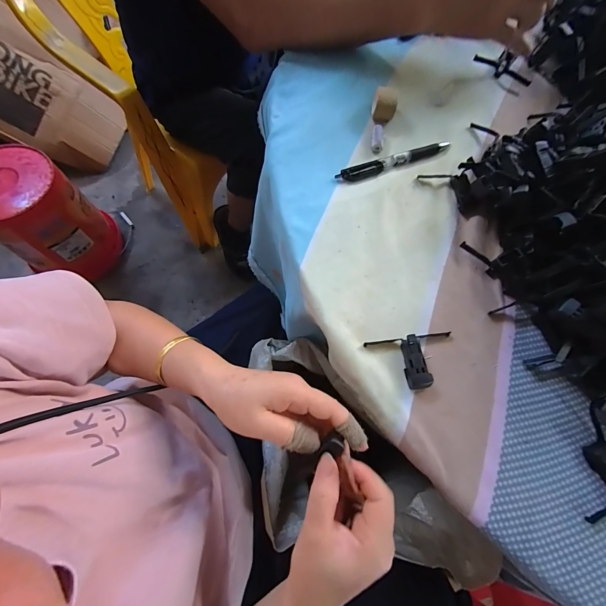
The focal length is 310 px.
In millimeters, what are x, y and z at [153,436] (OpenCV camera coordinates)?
(-138, 124, 284)

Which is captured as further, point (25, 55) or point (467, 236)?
point (25, 55)

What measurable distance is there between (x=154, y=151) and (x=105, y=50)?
1.342ft

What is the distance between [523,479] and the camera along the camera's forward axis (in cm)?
26.1

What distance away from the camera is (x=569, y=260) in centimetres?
26.7

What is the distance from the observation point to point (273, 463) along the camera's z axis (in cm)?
42.2

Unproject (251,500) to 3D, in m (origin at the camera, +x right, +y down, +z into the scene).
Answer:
(-0.069, 0.264, 0.412)

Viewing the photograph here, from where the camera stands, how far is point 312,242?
12.87 inches

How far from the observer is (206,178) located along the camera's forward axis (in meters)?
0.982

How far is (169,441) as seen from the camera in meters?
0.299

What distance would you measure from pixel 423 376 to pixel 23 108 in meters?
1.697

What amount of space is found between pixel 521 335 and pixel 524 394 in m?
0.057

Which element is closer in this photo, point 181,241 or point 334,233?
point 334,233

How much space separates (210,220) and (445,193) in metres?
0.917

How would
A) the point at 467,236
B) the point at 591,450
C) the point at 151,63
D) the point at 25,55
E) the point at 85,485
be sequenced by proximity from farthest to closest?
the point at 25,55, the point at 151,63, the point at 467,236, the point at 591,450, the point at 85,485

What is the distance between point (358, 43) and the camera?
1.369 ft

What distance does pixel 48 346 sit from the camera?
0.753 ft

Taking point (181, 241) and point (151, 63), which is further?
point (181, 241)

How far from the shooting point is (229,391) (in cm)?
24.3

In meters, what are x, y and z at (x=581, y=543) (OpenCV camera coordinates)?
(0.227, 0.196, 0.251)

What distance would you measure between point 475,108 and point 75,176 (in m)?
1.556

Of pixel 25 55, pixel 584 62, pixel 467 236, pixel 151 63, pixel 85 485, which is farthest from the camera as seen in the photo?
pixel 25 55

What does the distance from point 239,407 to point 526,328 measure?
286mm
